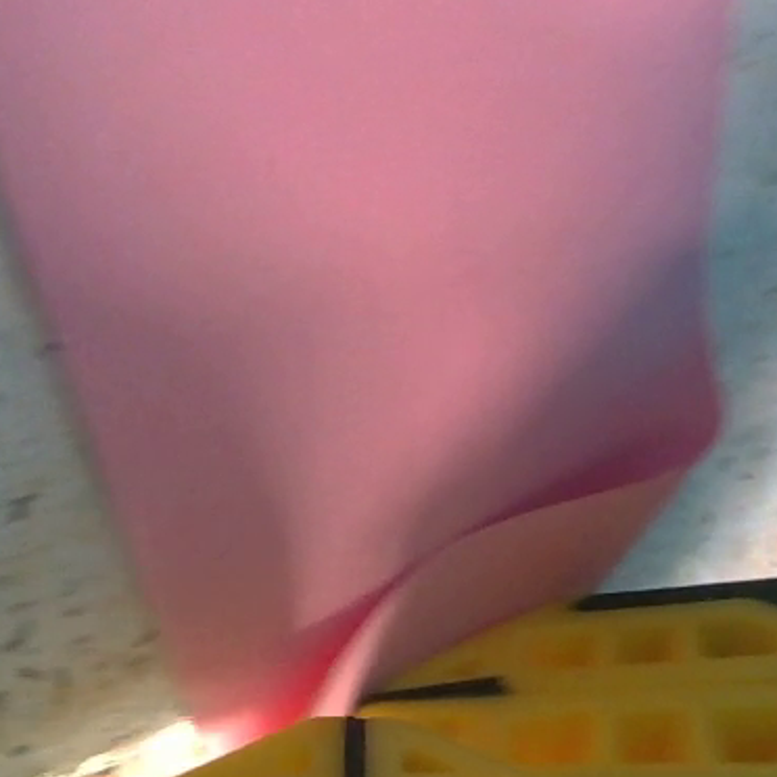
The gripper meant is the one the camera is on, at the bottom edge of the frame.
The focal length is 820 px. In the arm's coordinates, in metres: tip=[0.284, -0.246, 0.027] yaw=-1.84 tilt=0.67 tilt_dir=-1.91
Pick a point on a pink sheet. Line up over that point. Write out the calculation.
Pink sheet: at (360, 224)
Spot straight below the gripper: (276, 681)
Gap right in the image: about 0.012 m
Gap up in the image: about 0.056 m
Image right, in the arm's axes = (cos(yaw), sin(yaw)) = (cos(-1.84), sin(-1.84)) = (-0.266, -0.964)
Image up, in the arm's axes = (-sin(yaw), cos(yaw)) = (0.964, -0.266)
Move = gap right * image right + gap up * image up = 0.012 * (-0.266, -0.964) + 0.056 * (0.964, -0.266) = (0.051, -0.026) m
Target = tip + move = (0.284, -0.246) + (0.051, -0.026) = (0.335, -0.272) m
Distance to move = sqrt(0.051^2 + (-0.026)^2) = 0.057 m
Already lined up (within 0.02 m)? 0.057 >= 0.02, so no
